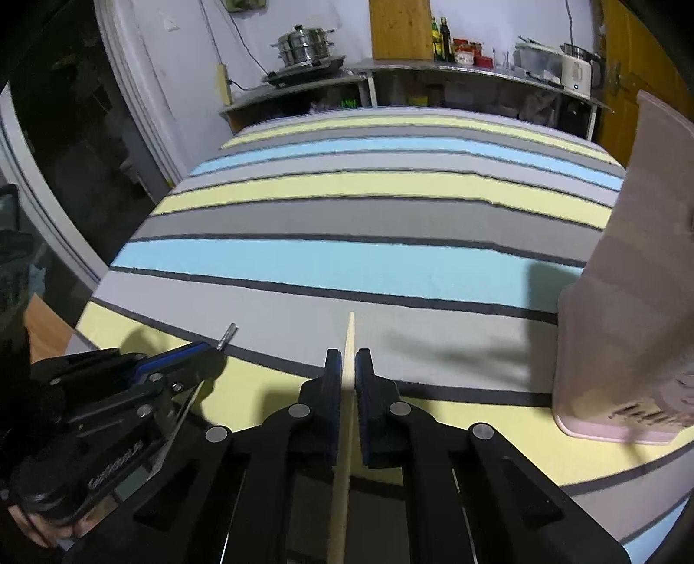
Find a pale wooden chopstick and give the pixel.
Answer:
[349, 339]

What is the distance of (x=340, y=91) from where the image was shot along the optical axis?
916mm

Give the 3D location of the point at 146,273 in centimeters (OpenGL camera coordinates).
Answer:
(-21.3, 1.9, -22.9)

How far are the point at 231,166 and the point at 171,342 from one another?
28.6 centimetres

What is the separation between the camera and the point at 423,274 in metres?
0.163

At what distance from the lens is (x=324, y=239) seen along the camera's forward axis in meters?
0.200

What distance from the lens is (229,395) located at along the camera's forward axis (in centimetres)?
13.8

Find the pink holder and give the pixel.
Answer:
(629, 304)

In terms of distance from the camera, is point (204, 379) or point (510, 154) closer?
point (204, 379)

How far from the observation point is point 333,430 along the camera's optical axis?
7.3 cm

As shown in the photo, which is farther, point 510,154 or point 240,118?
point 240,118

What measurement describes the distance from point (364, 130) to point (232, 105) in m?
1.088

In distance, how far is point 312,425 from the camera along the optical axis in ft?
0.243

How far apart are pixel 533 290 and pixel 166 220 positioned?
1.316ft

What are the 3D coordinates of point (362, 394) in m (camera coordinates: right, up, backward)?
(0.006, -0.036, -0.088)

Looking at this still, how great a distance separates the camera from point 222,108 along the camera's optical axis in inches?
38.70

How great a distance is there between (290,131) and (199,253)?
0.957 ft

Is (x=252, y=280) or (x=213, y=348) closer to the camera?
(x=213, y=348)

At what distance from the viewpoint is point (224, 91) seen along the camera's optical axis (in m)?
0.931
